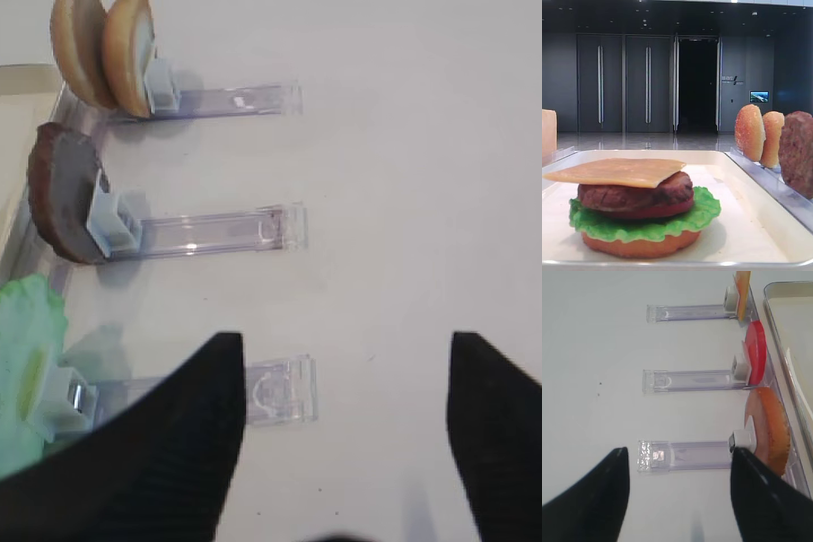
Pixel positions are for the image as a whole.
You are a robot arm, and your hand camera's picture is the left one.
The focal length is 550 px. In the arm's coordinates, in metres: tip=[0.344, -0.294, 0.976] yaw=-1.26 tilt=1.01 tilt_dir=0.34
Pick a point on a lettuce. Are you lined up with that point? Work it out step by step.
Lettuce: at (18, 373)
Where the gripper would land if it went straight down: (359, 534)
Gap right in the image ≈ -0.168 m
Gap up in the image ≈ 0.065 m
Image right, in the arm's axes = (cos(yaw), sin(yaw)) = (cos(-1.26), sin(-1.26)) = (0.306, -0.952)
Image up, in the arm's axes = (-sin(yaw), cos(yaw)) = (0.952, 0.306)
Move = gap right × image right + gap up × image up = -0.168 × (0.306, -0.952) + 0.065 × (0.952, 0.306) = (0.010, 0.180) m
Goal = tip + move = (0.344, -0.294) + (0.010, 0.180) = (0.354, -0.114) m
Length of the move = √(0.010² + 0.180²) = 0.180 m
Lined up (within 0.02 m)? 0.180 ≥ 0.02, so no
